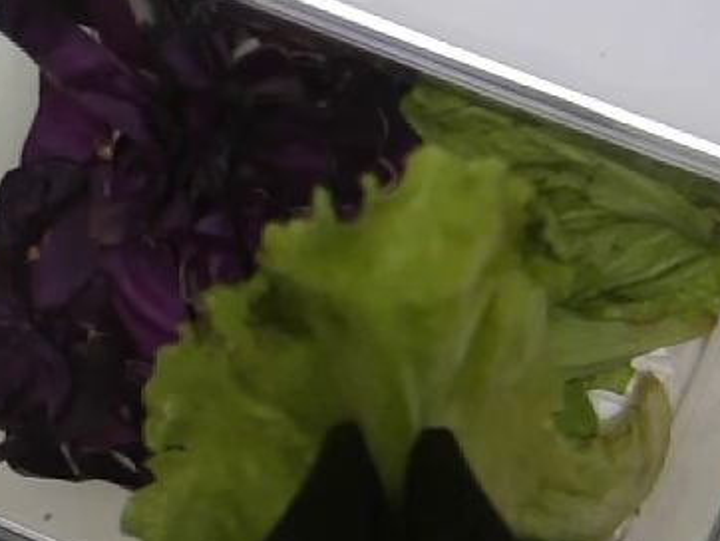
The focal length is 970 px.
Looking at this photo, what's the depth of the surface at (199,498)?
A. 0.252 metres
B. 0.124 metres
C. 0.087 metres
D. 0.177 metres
B. 0.124 metres
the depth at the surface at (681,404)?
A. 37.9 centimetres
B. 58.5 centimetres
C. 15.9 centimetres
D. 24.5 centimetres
D. 24.5 centimetres
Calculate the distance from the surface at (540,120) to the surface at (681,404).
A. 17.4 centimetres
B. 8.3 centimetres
B. 8.3 centimetres
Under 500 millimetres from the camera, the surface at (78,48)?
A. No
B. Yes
B. Yes
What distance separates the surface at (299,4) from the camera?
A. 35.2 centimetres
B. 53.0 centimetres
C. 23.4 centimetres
C. 23.4 centimetres
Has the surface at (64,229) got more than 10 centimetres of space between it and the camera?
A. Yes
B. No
A. Yes
